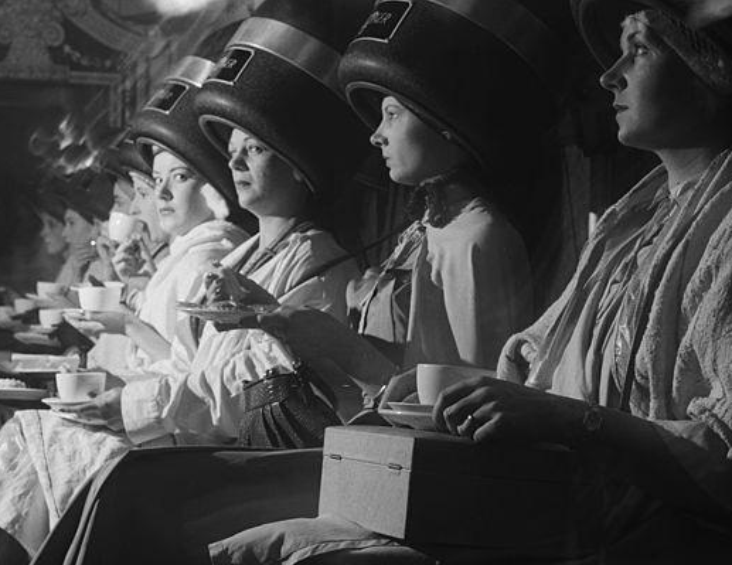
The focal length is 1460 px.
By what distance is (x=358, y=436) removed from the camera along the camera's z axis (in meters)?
1.61

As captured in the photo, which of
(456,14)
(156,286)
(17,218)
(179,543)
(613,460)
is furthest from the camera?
(17,218)

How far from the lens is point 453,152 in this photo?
93.9 inches

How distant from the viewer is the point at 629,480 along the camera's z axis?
1537mm

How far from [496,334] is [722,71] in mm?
691

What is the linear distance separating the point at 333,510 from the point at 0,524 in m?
1.23

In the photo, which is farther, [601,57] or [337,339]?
[337,339]

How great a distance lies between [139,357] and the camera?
3480mm

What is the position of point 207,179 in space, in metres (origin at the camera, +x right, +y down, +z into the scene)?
(-0.37, -0.24, 3.39)

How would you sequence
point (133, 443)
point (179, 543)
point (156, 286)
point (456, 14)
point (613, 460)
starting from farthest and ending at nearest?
point (156, 286) → point (133, 443) → point (456, 14) → point (179, 543) → point (613, 460)

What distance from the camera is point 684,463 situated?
1.50 m

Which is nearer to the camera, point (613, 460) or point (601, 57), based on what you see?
point (613, 460)

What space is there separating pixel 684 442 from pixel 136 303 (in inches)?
106

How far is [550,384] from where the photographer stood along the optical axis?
6.03ft

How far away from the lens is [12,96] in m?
4.87

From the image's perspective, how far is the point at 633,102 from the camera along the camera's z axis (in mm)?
1741

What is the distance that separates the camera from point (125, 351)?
3721mm

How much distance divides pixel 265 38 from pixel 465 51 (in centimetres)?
67

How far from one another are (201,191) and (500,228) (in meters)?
1.28

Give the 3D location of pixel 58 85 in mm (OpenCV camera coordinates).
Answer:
(-1014, -651, 4786)

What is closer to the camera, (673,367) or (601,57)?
(673,367)

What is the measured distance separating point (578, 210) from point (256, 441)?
66 centimetres

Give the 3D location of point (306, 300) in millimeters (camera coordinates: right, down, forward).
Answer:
(-113, 35, 2774)
